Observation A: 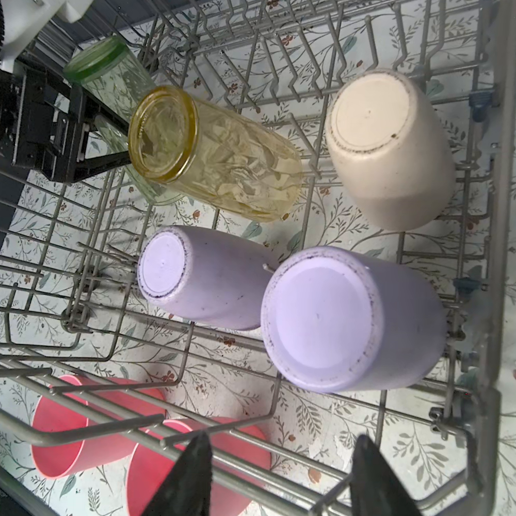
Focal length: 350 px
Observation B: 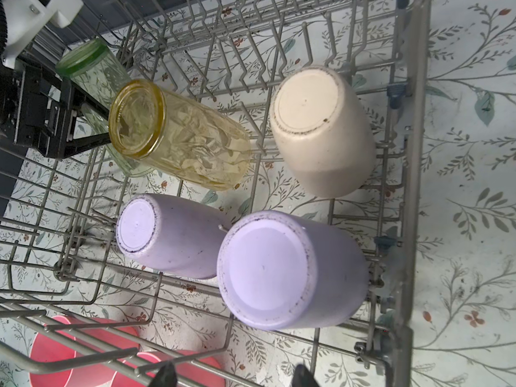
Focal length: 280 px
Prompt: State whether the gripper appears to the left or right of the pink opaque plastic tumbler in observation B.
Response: right

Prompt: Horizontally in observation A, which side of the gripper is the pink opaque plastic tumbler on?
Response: left

